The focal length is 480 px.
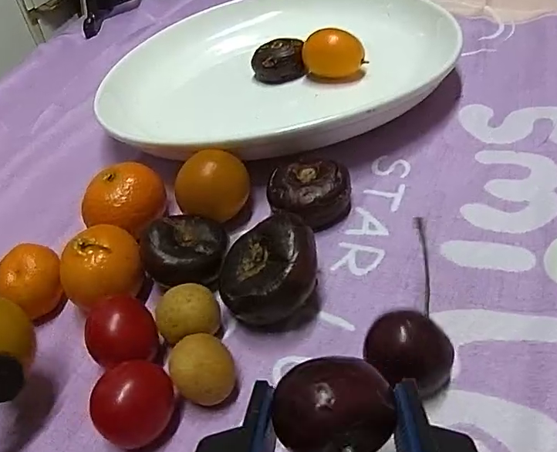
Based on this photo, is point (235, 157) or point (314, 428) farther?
point (235, 157)

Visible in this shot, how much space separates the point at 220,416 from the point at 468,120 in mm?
211

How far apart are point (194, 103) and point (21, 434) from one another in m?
0.240

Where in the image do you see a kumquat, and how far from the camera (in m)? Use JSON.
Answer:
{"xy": [334, 54], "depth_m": 0.291}

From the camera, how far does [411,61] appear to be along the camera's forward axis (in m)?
0.305

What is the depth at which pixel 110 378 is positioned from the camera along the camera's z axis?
15.3 centimetres

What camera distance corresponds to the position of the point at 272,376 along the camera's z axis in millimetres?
168

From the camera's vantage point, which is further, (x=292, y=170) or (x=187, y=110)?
(x=187, y=110)

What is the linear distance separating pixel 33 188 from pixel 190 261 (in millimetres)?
183

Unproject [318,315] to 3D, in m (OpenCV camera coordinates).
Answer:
(0.015, 0.035, 0.184)

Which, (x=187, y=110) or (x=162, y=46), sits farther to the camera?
(x=162, y=46)

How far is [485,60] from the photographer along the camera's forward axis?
1.018ft

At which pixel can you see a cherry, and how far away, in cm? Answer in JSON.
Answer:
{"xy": [334, 409], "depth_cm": 10.0}

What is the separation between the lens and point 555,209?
0.194 m

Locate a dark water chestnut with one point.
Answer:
(278, 62)

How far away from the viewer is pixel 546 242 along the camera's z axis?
7.14 inches

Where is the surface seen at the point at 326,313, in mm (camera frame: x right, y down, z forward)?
(19, 34, 184)

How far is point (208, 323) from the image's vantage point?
177mm

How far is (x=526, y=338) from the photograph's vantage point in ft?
0.500

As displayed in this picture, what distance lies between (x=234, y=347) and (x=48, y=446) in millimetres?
89
